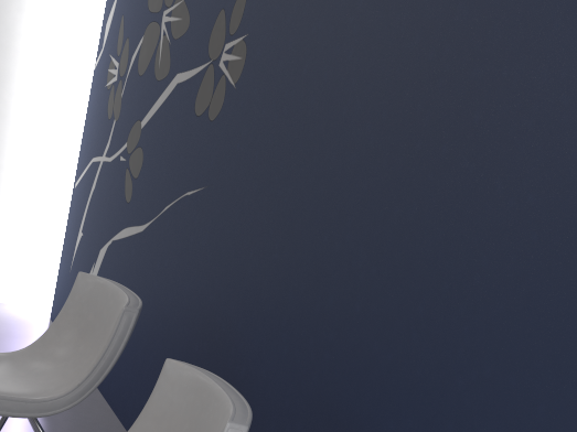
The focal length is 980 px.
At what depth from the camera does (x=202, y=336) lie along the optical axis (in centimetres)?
375

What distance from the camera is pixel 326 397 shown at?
9.18 ft

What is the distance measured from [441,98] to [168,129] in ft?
7.35

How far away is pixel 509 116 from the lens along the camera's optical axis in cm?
216

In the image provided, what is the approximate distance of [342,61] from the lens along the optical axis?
296cm

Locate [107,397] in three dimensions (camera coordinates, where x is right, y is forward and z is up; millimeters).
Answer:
(-850, 4788, -858)

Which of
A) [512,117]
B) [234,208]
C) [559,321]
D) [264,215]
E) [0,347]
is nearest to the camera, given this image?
[559,321]

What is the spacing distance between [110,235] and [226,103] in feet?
5.07

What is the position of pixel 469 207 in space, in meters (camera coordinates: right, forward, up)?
(0.42, 2.27, 0.02)

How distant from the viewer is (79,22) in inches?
243

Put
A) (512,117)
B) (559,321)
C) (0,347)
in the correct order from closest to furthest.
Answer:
(559,321), (512,117), (0,347)

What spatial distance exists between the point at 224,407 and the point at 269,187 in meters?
1.06

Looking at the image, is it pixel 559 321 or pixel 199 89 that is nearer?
pixel 559 321

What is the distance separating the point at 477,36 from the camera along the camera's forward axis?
7.61ft

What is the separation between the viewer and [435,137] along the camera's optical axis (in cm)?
244

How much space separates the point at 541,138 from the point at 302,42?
136 centimetres

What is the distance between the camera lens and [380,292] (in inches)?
102

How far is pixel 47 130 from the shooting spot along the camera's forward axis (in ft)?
20.4

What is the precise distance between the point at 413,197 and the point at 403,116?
24cm

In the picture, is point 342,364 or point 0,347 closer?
point 342,364

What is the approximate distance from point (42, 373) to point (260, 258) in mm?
868

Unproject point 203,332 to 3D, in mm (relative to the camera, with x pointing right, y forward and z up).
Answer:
(-315, 3743, -435)

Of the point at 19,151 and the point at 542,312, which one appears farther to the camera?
the point at 19,151
